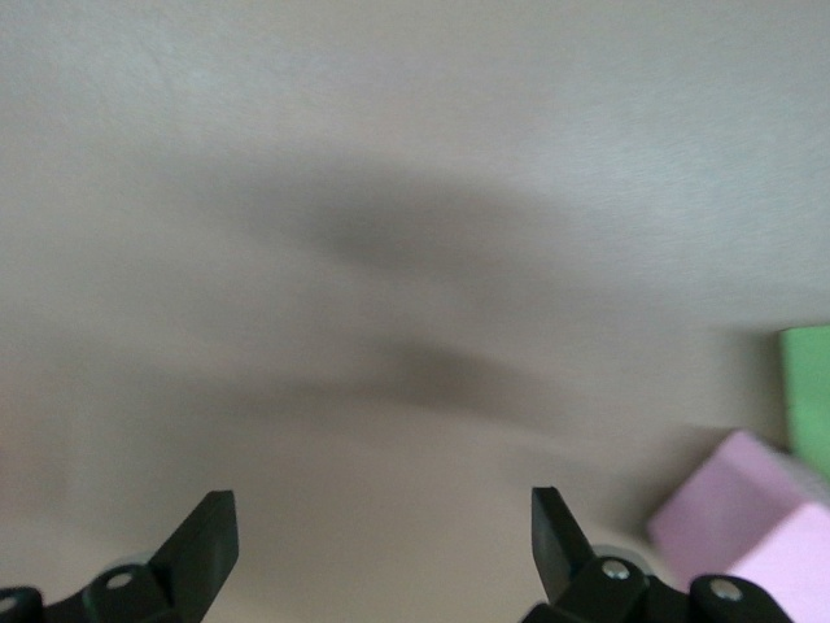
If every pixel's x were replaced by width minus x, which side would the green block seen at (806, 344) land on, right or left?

left

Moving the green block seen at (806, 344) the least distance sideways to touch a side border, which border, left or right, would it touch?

right

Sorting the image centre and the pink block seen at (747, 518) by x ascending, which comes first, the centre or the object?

the centre

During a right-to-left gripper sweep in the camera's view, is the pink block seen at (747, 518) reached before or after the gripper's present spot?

before

